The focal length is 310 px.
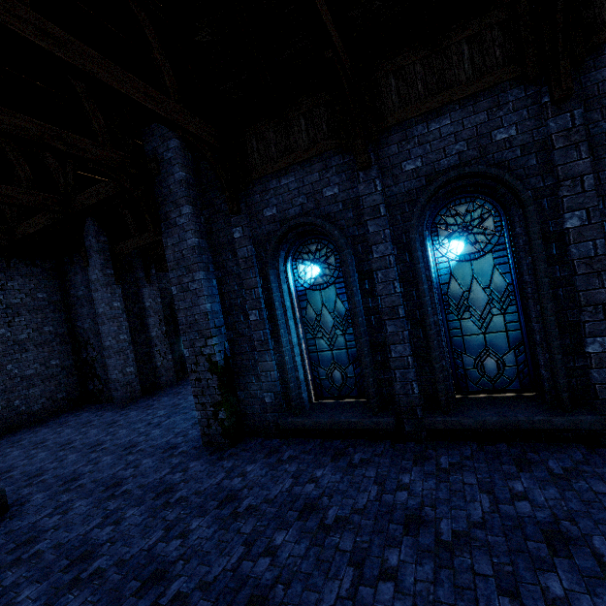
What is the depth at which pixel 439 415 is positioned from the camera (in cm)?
553

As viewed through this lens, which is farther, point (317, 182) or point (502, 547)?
point (317, 182)

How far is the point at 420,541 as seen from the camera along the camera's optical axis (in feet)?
12.2

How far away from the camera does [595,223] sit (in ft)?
15.2

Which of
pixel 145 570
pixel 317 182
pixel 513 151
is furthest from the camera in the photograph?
pixel 317 182

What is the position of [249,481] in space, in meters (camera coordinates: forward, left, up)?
(5.68, 0.98, -3.27)

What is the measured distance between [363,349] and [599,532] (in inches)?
146

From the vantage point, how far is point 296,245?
709 centimetres

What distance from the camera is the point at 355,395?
6.84 meters

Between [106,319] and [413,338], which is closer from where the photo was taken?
[413,338]

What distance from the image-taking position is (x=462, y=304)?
5843mm

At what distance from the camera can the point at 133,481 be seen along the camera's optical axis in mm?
6504

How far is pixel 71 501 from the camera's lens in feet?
20.2

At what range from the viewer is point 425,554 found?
3527mm

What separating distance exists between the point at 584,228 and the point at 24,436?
56.1 ft

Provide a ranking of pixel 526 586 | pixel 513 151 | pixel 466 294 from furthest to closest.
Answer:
pixel 466 294 → pixel 513 151 → pixel 526 586

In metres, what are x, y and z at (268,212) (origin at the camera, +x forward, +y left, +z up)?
(6.87, 0.77, 2.00)

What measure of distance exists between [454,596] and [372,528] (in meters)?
1.17

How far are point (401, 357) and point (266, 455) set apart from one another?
3505mm

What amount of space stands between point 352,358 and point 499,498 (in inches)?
133

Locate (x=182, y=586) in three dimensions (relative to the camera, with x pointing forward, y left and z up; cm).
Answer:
(370, 144, -338)

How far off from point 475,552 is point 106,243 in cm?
1591

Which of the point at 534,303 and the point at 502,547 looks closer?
the point at 502,547
